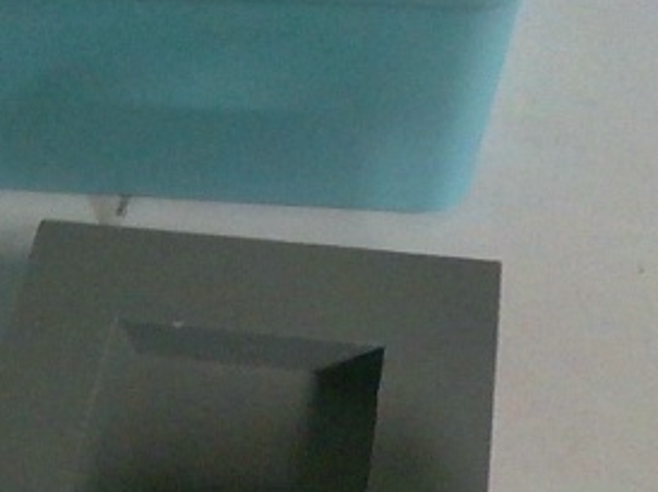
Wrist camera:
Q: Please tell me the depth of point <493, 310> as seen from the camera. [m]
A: It's about 0.168 m away.
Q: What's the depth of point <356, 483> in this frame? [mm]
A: 160 mm or so.
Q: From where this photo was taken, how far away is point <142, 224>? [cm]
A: It's about 27.9 cm away.
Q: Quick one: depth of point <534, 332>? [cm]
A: That's 25.8 cm.
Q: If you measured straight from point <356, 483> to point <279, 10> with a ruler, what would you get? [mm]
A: Best guess: 99 mm.
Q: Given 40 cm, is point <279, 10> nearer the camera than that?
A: Yep.
